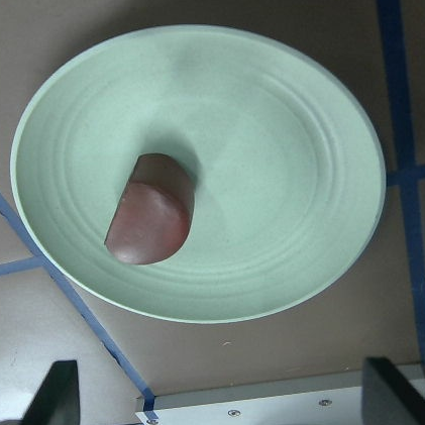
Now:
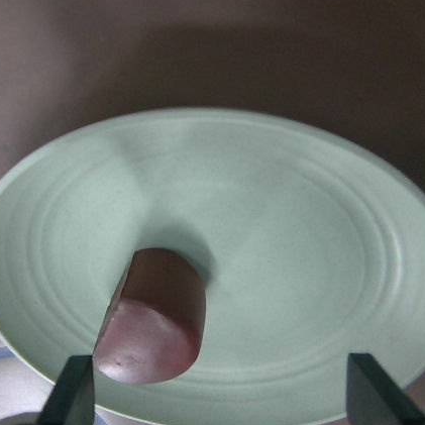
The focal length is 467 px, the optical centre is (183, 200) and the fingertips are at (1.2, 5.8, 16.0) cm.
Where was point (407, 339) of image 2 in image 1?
[350, 229]
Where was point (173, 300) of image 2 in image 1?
[170, 185]
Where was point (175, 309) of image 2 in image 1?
[171, 190]
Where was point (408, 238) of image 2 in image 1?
[346, 140]
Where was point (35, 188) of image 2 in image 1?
[64, 100]
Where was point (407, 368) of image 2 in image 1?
[351, 252]
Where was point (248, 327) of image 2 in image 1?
[228, 228]
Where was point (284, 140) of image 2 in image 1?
[251, 58]
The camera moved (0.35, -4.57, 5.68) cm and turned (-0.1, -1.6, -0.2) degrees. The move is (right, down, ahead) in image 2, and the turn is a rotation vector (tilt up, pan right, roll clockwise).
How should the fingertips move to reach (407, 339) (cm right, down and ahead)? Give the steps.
Match in image 1: (350, 229)
Lens distortion: small
With the camera's turn undone = (350, 229) rotated by (0.1, 1.6, 0.2) degrees = (365, 229)
Shift in y = 229 - 339 = -110 px
Pixels from centre = 229 - 200 = 29 px
Depth = (focal length · move down - pixels from centre · move ahead) / shift = (467 · (-4.57) - 29 · 5.68) / (-110) = (-2134.19 - 164.72) / (-110) = -2298.91 / (-110) = 20.9 cm
Right of the camera = (x - centre x) · depth / focal length = (407 - 183) · 20.9 / 467 = 10.0 cm
Down from the camera = (y - centre y) · depth / focal length = (339 - 200) · 20.9 / 467 = 6.2 cm
Offset = (right, down, depth) - fingertips = (10.0, 6.2, 20.9) - (1.2, 5.8, 16.0) = (8.8, 0.4, 4.9) cm
Would the fingertips close on that exact spot? no
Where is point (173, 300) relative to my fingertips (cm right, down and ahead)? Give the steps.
Match in image 1: (170, 185)
Lens distortion: small
With the camera's turn undone = (170, 185) rotated by (0.1, 1.6, 0.2) degrees = (183, 184)
Shift in y = 184 - 300 = -116 px
Pixels from centre = 184 - 200 = -16 px
Depth = (focal length · move down - pixels from centre · move ahead) / shift = (467 · (-4.57) - (-16) · 5.68) / (-116) = (-2134.19 - (-90.88)) / (-116) = -2043.31 / (-116) = 17.6 cm
Right of the camera = (x - centre x) · depth / focal length = (173 - 183) · 17.6 / 467 = -0.4 cm
Down from the camera = (y - centre y) · depth / focal length = (300 - 200) · 17.6 / 467 = 3.8 cm
Offset = (right, down, depth) - fingertips = (-0.4, 3.8, 17.6) - (1.2, 5.8, 16.0) = (-1.6, -2.0, 1.6) cm
Would the fingertips close on that exact spot? no
